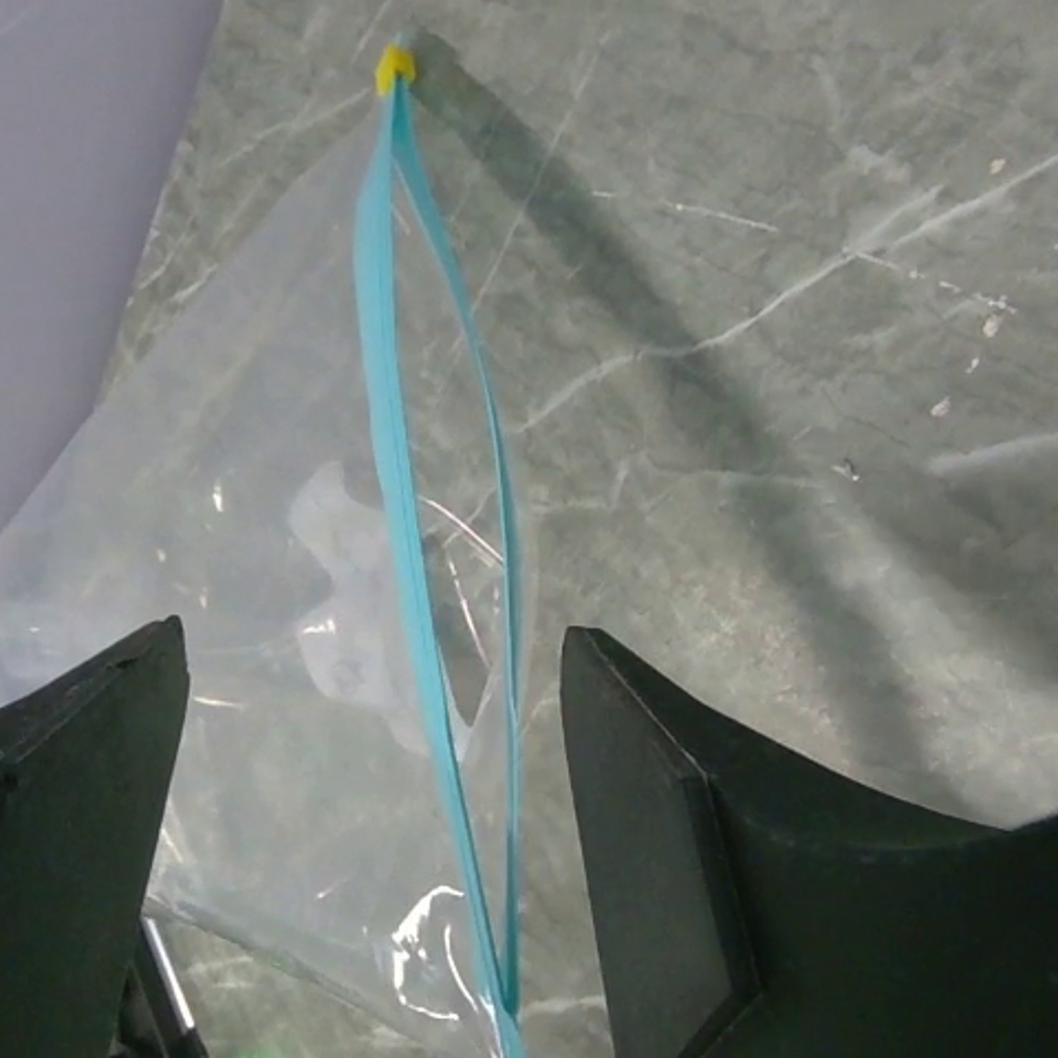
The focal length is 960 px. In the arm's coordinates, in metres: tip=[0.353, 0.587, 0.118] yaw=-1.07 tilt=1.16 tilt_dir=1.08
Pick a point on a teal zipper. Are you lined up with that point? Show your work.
Teal zipper: pixel (397, 153)
Going straight down, the gripper lands at: (723, 613)
Gap right in the picture ≈ -0.100 m
Gap up in the picture ≈ 0.129 m
Picture right, in the arm's axes = (cos(yaw), sin(yaw)) = (cos(-1.07), sin(-1.07)) = (0.480, -0.877)
Picture up, in the arm's axes = (-sin(yaw), cos(yaw)) = (0.877, 0.480)
Move = gap right × picture right + gap up × picture up = -0.100 × (0.480, -0.877) + 0.129 × (0.877, 0.480) = (0.065, 0.150) m
Target = tip + move = (0.353, 0.587) + (0.065, 0.150) = (0.418, 0.737) m
Length of the move = √(0.065² + 0.150²) = 0.163 m
Lined up (within 0.02 m)? 0.163 ≥ 0.02, so no
